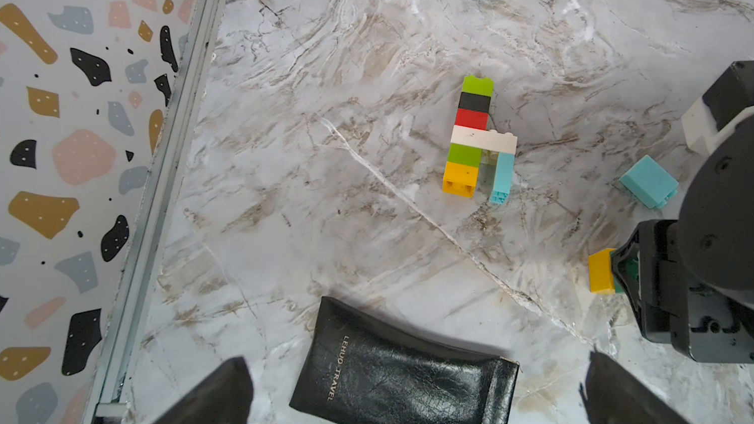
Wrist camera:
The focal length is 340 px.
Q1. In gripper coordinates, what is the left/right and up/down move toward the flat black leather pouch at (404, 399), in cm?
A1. left 1.0, down 18.6

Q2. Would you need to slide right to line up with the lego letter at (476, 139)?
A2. yes

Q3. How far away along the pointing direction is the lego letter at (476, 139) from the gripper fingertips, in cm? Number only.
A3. 25.6

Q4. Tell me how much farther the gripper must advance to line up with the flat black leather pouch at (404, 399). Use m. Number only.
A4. 0.109

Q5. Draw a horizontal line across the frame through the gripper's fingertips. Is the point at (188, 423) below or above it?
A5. below

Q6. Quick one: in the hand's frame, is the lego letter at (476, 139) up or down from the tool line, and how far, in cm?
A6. down 2.9

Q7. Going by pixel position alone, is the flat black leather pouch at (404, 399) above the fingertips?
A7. no

